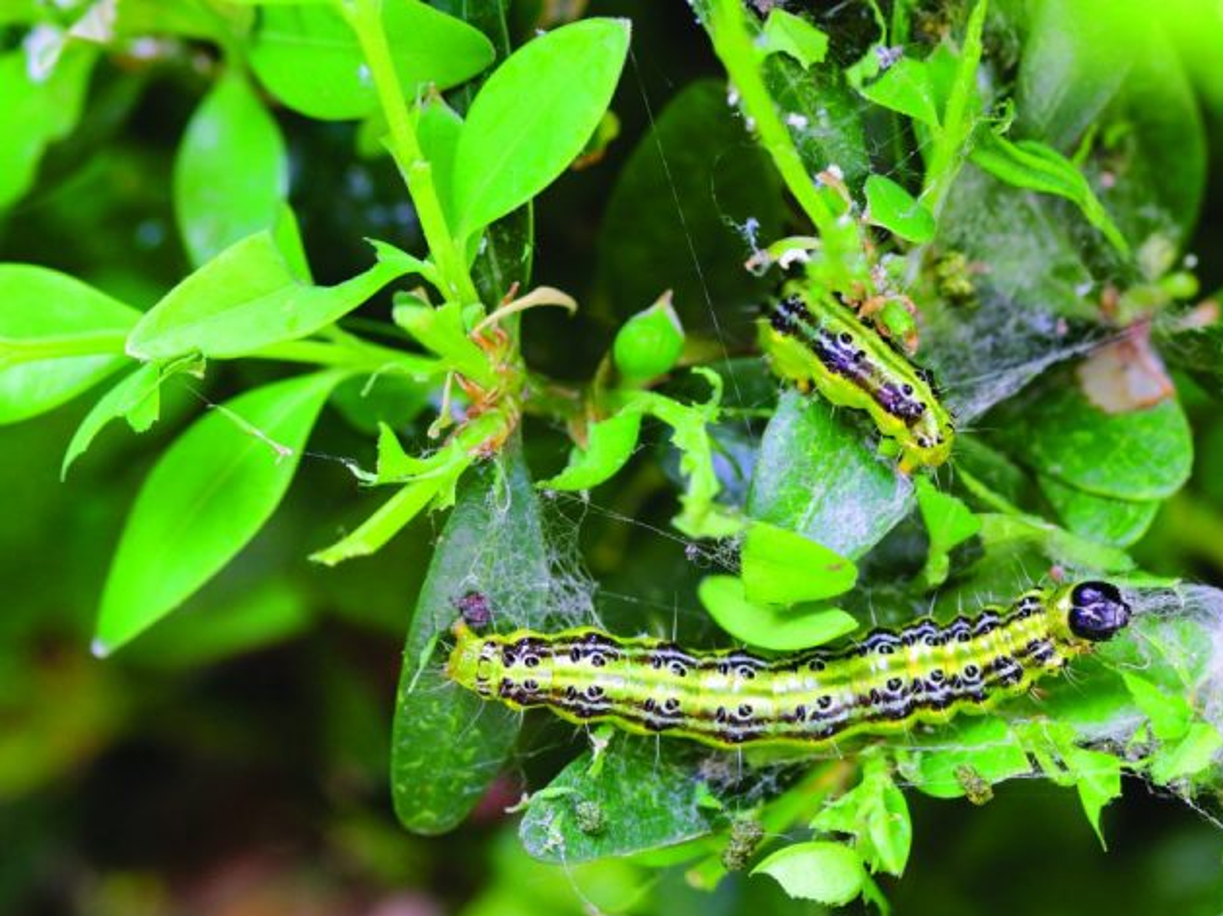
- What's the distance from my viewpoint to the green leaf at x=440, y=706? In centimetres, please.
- approx. 11.1 centimetres
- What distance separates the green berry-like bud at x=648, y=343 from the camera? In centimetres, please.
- approx. 10.5 centimetres
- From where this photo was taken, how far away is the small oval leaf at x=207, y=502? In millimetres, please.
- approx. 113 millimetres
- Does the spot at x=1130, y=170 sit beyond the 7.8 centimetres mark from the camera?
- yes
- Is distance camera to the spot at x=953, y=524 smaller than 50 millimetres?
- no
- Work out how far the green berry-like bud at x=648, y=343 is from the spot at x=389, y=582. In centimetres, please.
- approx. 4.5 centimetres
